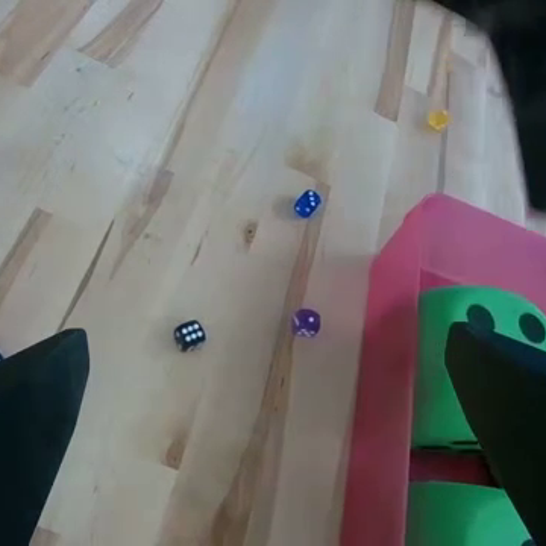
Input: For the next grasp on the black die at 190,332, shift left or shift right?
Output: left
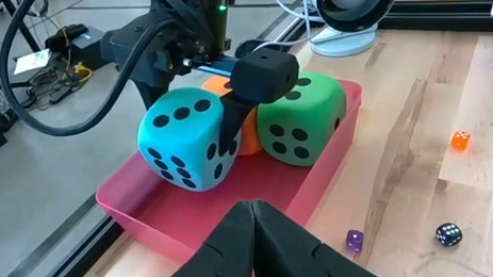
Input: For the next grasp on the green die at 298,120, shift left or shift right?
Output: right
